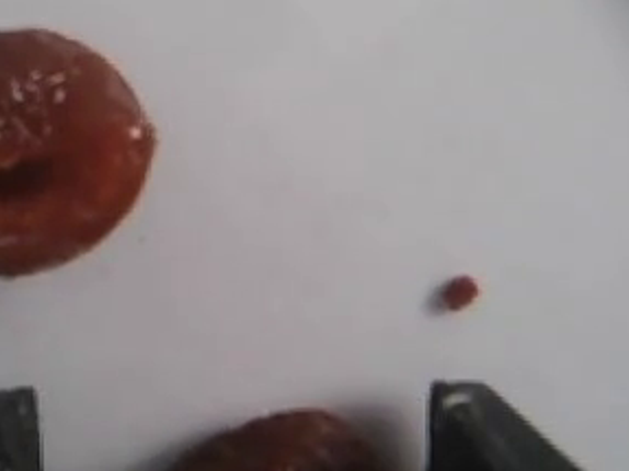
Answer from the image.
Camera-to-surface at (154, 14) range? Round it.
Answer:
About 11 centimetres
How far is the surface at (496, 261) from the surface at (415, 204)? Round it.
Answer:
About 1 centimetre
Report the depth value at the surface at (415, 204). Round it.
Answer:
About 12 centimetres
